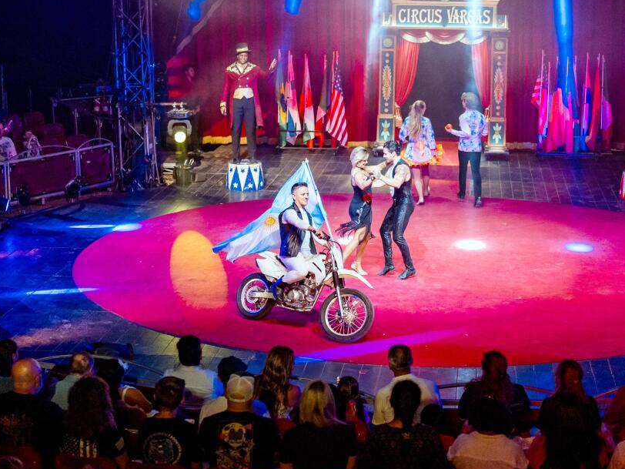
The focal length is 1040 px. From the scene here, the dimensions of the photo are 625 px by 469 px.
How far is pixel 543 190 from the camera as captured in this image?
16.7 meters

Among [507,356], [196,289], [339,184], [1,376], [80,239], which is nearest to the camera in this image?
[1,376]

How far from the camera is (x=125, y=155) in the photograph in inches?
677

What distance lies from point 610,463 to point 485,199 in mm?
10868

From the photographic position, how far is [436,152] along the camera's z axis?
49.3ft

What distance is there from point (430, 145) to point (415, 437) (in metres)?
9.99

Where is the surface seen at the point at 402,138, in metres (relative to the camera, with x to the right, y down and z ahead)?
(1.29, -1.38, 14.85)

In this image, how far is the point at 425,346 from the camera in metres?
9.37

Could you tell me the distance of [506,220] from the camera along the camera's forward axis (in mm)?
14433

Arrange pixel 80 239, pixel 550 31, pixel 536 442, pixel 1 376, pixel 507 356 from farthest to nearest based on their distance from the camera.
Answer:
pixel 550 31 → pixel 80 239 → pixel 507 356 → pixel 1 376 → pixel 536 442

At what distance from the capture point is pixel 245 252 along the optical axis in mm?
9767

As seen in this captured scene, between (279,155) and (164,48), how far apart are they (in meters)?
3.30

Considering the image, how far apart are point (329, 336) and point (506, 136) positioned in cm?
1216

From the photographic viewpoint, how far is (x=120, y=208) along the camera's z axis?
1558 centimetres

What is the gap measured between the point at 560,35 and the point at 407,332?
12413mm

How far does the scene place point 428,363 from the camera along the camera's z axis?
9.00 meters

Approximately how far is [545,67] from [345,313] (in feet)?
41.2

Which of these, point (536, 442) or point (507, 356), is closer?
point (536, 442)

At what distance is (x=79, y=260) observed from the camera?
41.2ft

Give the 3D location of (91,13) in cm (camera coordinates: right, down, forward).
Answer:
(-420, -419, 1975)

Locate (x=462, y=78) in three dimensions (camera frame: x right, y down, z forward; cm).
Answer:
(315, -327, 2165)

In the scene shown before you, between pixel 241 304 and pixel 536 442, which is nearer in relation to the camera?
pixel 536 442

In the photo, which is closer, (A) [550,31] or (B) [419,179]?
(B) [419,179]
